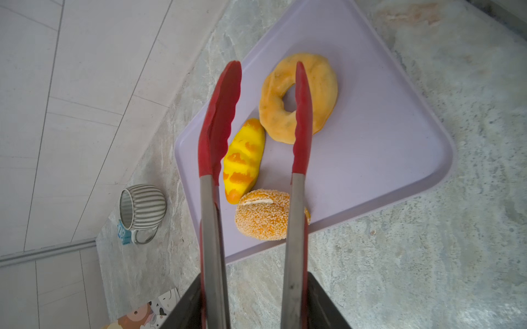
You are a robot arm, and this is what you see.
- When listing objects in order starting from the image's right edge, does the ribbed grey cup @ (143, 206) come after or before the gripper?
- after
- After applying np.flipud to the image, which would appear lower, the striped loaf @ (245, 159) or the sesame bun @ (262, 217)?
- the striped loaf
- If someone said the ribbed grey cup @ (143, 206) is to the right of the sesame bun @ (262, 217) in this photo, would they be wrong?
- yes
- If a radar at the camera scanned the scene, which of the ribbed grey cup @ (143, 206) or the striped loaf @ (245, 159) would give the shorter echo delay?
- the striped loaf
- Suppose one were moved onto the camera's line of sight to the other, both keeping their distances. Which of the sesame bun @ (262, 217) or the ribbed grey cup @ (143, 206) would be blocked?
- the ribbed grey cup
